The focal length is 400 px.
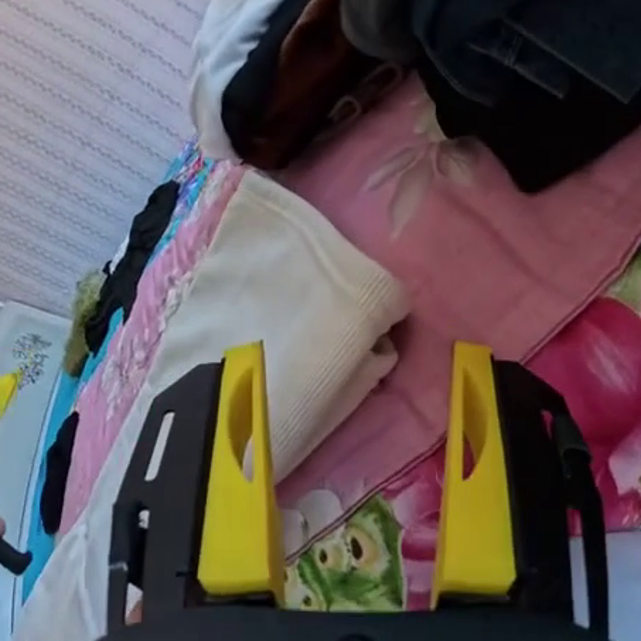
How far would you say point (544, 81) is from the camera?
126 millimetres

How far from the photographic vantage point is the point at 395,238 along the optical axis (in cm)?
23.1

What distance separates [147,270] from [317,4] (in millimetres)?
694

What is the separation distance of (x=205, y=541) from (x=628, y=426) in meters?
0.16

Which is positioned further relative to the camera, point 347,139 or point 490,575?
point 347,139

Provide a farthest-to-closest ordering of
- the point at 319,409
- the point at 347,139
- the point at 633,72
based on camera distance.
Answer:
the point at 347,139, the point at 319,409, the point at 633,72

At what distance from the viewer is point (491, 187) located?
0.20m

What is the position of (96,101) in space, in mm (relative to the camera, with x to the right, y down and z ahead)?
(-949, -917, 1393)

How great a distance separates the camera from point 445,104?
0.707 feet

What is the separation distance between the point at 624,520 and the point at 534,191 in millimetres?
162

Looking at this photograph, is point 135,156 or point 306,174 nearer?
point 306,174

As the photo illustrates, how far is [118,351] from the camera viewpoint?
0.76 metres

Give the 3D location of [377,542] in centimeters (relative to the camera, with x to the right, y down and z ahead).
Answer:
(2.6, 10.8, 17.4)

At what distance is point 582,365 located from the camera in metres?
0.14

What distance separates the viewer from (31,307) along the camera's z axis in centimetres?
181.1

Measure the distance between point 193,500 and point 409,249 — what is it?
182 mm

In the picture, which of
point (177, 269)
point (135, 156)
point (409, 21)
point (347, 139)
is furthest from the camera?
point (135, 156)

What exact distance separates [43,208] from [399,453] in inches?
79.77

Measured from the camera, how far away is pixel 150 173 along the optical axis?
1.66 m

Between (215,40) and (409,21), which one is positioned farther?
(215,40)

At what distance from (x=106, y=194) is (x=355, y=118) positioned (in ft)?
5.56

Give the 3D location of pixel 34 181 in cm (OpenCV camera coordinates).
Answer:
(-130.5, -63.6, 149.9)

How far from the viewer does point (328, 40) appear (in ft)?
0.91
